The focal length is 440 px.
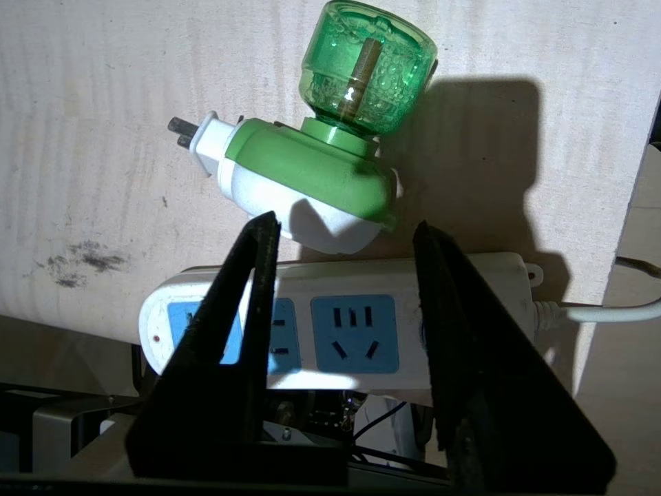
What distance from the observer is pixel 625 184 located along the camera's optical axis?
7.06 inches

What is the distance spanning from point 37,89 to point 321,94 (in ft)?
0.536

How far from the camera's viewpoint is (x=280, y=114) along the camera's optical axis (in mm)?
199

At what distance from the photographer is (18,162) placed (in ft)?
0.757

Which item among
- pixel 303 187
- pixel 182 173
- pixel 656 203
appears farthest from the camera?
pixel 656 203

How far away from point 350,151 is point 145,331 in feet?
0.411

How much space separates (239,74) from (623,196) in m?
0.169

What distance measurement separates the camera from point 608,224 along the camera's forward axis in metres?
0.184

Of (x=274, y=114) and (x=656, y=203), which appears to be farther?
(x=656, y=203)

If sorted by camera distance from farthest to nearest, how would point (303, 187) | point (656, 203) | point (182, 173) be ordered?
point (656, 203) → point (182, 173) → point (303, 187)

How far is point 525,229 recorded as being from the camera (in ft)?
0.622

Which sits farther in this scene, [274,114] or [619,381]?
[619,381]

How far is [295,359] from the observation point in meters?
0.190

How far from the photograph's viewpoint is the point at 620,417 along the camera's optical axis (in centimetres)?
88.2

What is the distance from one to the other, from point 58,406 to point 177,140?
529 mm

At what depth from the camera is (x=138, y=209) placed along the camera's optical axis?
221 mm

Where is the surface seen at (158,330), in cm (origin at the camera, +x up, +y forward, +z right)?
(-3.8, 20.1, -8.0)

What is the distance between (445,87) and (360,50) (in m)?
0.049

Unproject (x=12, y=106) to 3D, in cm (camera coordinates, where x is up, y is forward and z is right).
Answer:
(7.5, 22.5, -16.8)

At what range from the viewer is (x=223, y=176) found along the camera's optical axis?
167 mm

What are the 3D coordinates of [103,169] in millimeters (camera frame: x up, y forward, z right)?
(40, 221, -116)

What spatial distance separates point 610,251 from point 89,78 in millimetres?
251

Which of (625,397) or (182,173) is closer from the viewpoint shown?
(182,173)
